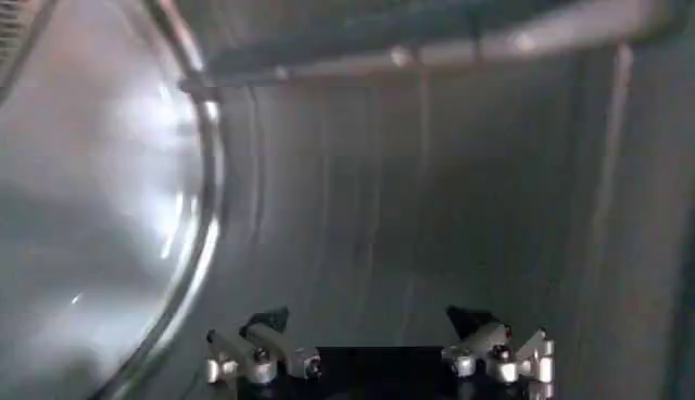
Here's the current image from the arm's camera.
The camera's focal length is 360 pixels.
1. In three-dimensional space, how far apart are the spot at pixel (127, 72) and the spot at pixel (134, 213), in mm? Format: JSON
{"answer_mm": 170}
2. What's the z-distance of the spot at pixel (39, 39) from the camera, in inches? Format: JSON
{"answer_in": 14.1}
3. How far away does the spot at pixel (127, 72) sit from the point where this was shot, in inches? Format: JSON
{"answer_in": 16.5}
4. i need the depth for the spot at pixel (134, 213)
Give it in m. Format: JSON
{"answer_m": 0.451}
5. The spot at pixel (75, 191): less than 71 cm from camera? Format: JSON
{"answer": true}
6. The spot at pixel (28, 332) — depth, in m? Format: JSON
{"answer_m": 0.396}
